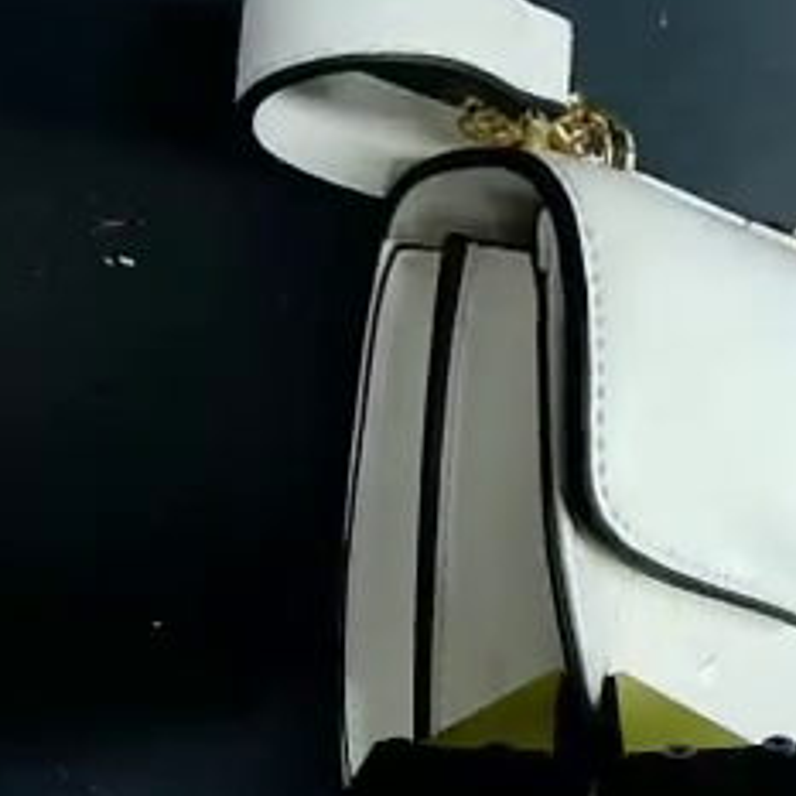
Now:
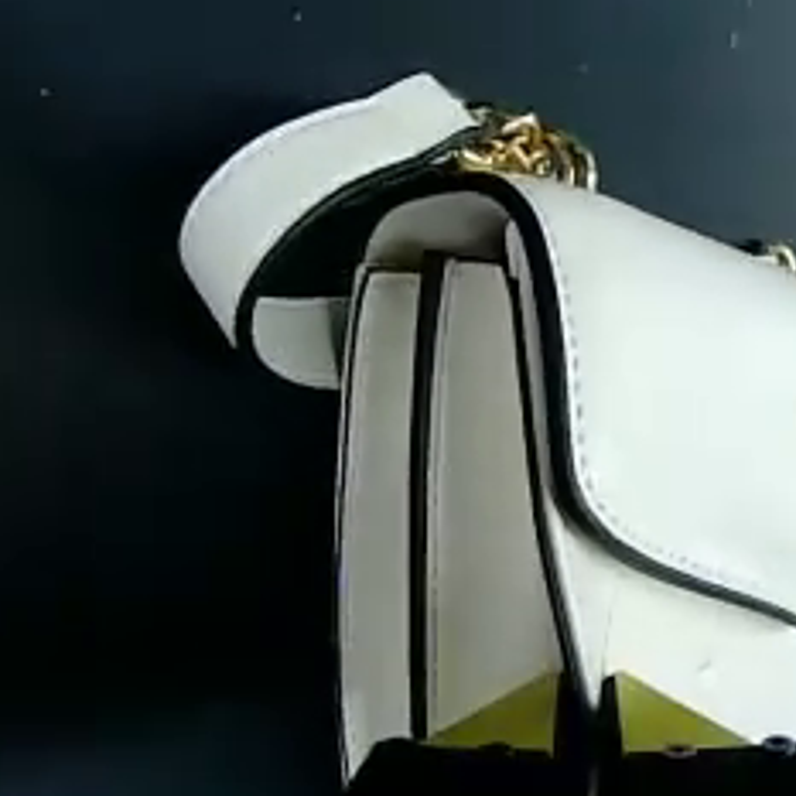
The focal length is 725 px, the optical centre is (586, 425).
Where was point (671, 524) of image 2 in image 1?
moved
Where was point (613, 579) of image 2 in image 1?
moved
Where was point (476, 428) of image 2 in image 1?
moved
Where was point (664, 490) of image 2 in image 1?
moved
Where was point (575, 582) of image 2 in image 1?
moved
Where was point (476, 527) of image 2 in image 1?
moved
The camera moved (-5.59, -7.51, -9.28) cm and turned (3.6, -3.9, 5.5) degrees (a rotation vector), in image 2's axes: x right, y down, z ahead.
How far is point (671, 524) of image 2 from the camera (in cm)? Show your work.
Match in image 1: it moved, so can't triangulate
Depth by eye: about 11.4 cm
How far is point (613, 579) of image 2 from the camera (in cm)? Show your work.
Match in image 1: it moved, so can't triangulate
Depth by eye: about 10.7 cm
